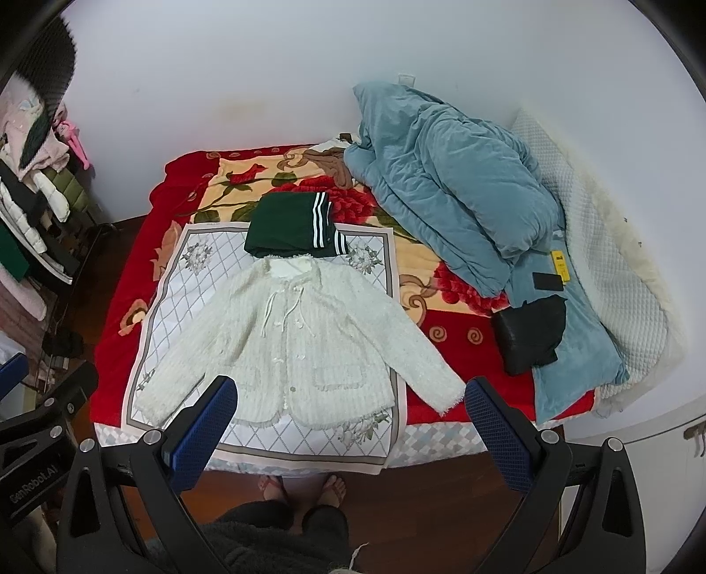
If I'm looking through this camera, how far away is point column 316, row 112? (in cm)
108.7 centimeters
Tell me how far into the scene point column 265, row 159 sits, measured from the camera. (in cm)
116.4 centimeters
Is the distance from the camera to point column 357, row 455 greater than the distance to point column 306, row 183?
nope
At what distance from the camera does point column 318, row 350 appear? (in cm)
72.1 centimeters
Range to point column 207, row 317? (in cm)
74.1 centimeters
Estimate depth: point column 175, row 360. (in cm)
65.8 centimeters
